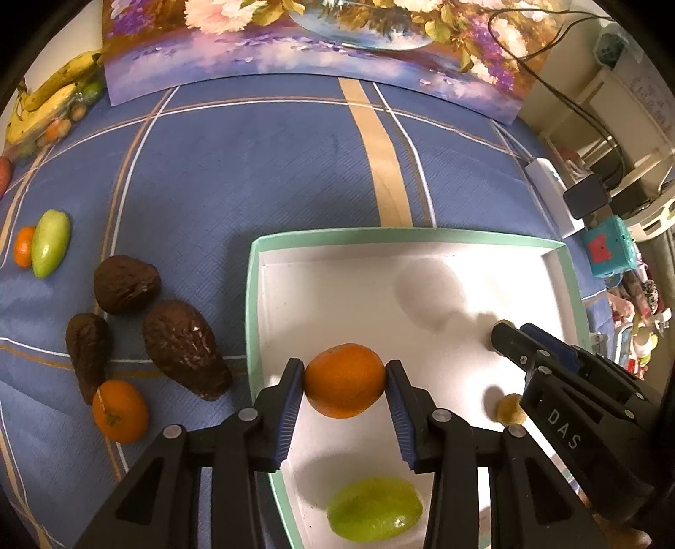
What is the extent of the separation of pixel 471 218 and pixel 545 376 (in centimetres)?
15.1

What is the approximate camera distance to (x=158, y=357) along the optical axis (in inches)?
3.86

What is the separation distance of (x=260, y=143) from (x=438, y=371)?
205mm

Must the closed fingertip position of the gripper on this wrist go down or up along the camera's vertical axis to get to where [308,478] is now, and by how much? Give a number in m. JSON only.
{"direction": "down", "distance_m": 0.066}

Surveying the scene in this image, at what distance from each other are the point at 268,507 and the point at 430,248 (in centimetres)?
19.3

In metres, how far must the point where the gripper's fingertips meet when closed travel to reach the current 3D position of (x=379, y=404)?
0.036

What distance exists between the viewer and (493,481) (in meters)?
0.055

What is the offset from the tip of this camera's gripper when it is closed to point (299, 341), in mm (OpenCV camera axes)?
(-22, -10, 7)

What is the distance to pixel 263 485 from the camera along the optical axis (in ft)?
0.368

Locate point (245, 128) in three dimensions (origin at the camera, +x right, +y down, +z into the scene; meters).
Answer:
(-0.077, -0.136, 0.168)

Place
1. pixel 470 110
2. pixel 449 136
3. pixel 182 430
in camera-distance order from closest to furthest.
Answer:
pixel 182 430 → pixel 449 136 → pixel 470 110

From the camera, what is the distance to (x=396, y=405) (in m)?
0.092

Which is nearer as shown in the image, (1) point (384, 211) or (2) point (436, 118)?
(1) point (384, 211)

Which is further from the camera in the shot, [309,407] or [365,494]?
[309,407]

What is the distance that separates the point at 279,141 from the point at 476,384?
0.754 ft

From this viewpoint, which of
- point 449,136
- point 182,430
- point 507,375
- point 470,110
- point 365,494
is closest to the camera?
point 182,430

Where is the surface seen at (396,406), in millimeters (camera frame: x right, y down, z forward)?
(21, 42, 92)

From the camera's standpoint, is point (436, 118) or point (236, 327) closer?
point (236, 327)

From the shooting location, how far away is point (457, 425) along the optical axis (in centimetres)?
6.8

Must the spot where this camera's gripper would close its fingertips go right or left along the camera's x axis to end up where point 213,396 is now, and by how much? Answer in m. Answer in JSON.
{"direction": "left", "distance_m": 0.063}

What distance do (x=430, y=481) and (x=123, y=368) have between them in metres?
0.205

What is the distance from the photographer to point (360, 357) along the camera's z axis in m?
0.109

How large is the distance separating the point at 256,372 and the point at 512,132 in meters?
0.480

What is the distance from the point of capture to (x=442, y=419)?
0.071 m

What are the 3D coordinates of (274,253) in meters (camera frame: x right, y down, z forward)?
(-0.035, -0.022, 0.131)

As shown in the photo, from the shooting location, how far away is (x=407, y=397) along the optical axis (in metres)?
0.085

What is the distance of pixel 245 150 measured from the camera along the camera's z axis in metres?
0.162
